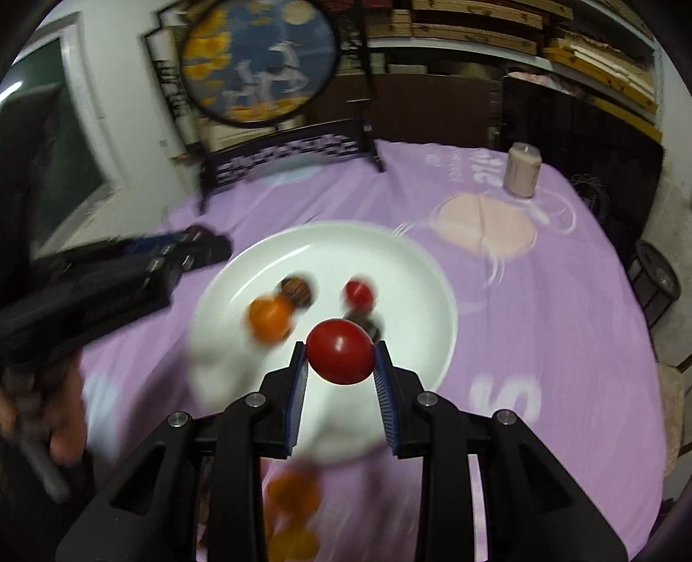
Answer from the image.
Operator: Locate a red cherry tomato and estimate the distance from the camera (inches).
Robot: <340, 357>, 4 in
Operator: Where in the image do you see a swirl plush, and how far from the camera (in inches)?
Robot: I can't see the swirl plush here.
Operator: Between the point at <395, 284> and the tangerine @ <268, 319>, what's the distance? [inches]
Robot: 5 in or so.
